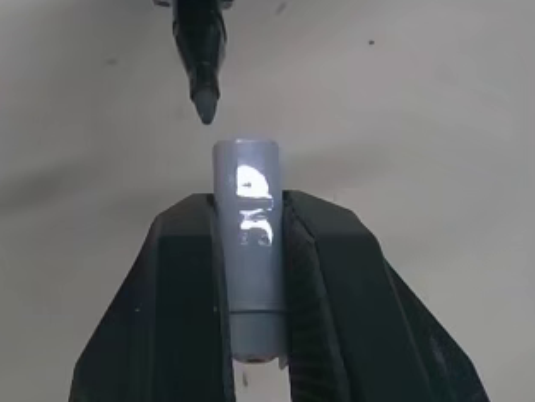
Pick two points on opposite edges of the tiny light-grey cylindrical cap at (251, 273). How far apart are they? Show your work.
Real span ≈ 3.1 cm
Edge pixels: (245, 138), (256, 361)
Apparent span = sqrt((256 - 245)^2 + (361 - 138)^2) = 223 px
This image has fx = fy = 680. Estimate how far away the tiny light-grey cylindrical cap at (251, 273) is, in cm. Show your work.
Depth = focal length * real span / apparent span = 680 * 3.1 / 223 = 9.5 cm
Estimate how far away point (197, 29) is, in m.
0.12
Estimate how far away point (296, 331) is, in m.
0.08
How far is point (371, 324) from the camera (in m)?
0.07
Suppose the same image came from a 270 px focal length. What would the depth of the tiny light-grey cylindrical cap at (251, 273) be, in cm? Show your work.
Depth = focal length * real span / apparent span = 270 * 3.1 / 223 = 3.8 cm
